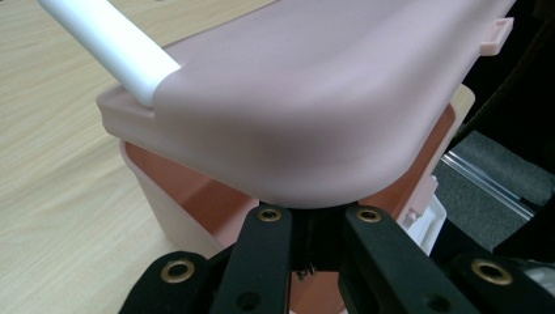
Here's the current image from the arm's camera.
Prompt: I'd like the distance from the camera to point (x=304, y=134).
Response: 73 millimetres

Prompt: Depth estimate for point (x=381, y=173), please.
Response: 81 millimetres

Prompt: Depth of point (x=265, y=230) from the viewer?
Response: 68 millimetres

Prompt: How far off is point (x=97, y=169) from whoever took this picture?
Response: 283 millimetres

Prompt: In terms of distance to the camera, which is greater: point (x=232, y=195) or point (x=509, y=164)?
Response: Point (x=509, y=164)

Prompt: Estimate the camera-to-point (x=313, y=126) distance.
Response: 72 millimetres

